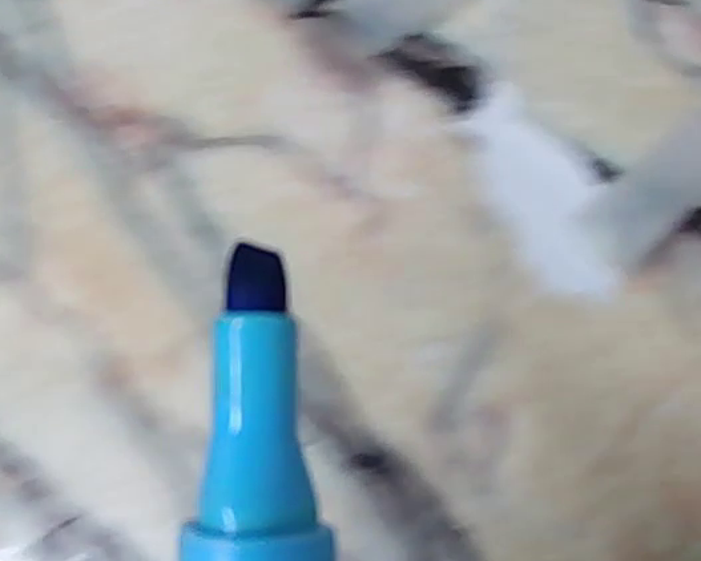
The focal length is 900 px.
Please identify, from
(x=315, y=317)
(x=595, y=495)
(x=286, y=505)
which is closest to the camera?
(x=286, y=505)

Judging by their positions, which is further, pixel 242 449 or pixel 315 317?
pixel 315 317

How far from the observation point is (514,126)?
0.611 feet

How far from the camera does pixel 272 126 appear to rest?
0.197m

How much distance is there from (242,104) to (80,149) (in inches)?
1.61

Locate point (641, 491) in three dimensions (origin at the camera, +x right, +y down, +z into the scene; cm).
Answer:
(5.6, 4.0, 15.9)

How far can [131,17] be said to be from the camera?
0.703 ft

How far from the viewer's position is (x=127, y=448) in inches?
7.08

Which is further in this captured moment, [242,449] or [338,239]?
[338,239]

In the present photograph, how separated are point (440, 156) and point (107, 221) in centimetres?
7.6

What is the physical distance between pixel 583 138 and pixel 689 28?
39 mm

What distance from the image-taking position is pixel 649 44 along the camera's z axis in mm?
186

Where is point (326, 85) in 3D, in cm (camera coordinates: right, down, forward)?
(-0.5, -4.3, 19.8)

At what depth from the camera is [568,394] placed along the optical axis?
0.550ft

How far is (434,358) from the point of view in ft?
0.573

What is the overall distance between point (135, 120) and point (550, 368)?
11.0 centimetres

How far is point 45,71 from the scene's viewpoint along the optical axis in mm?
214
